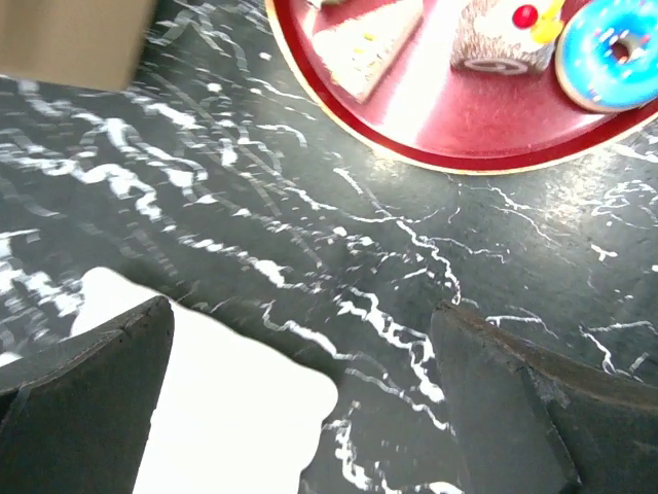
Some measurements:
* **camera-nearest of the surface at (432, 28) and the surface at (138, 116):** surface at (432, 28)
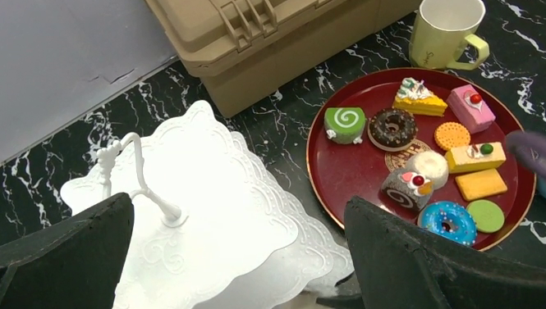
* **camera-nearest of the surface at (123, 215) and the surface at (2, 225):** surface at (123, 215)
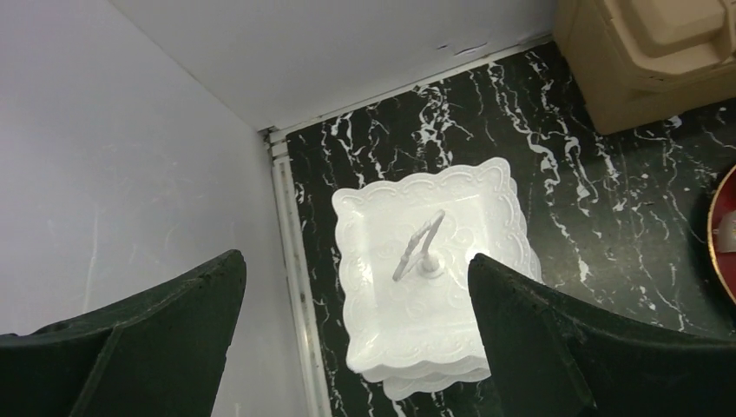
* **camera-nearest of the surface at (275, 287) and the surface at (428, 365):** surface at (428, 365)
